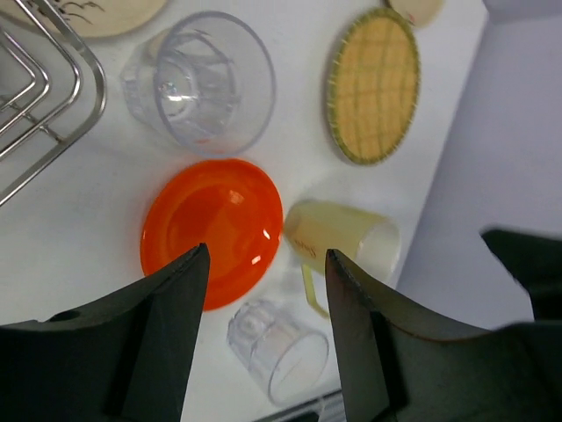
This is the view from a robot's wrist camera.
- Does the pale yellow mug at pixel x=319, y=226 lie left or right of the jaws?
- right
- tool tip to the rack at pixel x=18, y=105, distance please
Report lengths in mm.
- ~191 millimetres
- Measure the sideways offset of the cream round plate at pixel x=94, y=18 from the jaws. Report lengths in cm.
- left: 11.6 centimetres
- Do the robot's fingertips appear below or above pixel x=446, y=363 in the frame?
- above
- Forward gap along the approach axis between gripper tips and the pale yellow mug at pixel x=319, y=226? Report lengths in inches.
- ~5.2 inches
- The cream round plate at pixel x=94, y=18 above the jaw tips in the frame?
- yes
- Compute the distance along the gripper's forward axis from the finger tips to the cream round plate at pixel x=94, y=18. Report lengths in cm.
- ~15.4 centimetres
